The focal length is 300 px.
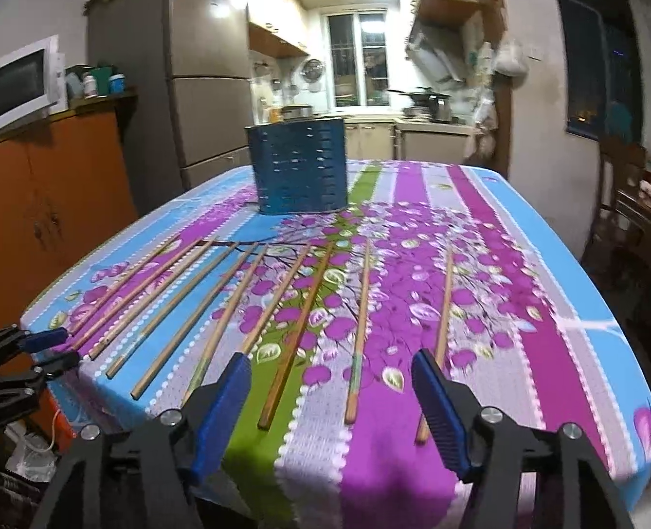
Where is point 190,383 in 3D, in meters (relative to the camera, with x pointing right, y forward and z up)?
(-0.096, 0.183, -0.082)

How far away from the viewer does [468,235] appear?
0.349 metres

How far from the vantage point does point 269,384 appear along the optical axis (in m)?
0.183

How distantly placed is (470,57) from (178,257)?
2.296m

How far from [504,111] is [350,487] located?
1.679 m

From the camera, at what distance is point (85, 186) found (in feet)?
2.468

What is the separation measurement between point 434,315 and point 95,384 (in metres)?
0.296

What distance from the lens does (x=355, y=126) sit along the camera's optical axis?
2.968m

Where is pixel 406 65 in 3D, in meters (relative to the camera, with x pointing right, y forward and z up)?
(0.949, 2.905, 2.406)

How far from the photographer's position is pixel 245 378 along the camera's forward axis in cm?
11.1

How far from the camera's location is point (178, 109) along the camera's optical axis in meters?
0.863

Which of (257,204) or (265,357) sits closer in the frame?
(265,357)

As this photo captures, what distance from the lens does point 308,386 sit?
0.590 feet

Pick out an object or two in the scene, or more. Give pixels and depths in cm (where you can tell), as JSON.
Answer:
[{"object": "orange cabinet", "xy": [38, 196]}, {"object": "microwave", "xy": [9, 89]}, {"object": "tall fridge", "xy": [208, 89], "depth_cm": 98.8}]

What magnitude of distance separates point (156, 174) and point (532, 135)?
1.782 metres

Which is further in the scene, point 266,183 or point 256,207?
point 256,207

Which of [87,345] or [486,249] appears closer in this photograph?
[87,345]

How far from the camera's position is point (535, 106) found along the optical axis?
3.625 feet
